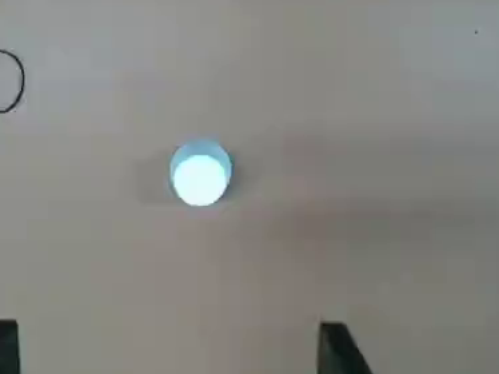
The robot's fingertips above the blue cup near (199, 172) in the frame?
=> No
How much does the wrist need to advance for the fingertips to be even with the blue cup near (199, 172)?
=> Approximately 404 millimeters
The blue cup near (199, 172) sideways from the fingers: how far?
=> 1 millimeter to the right
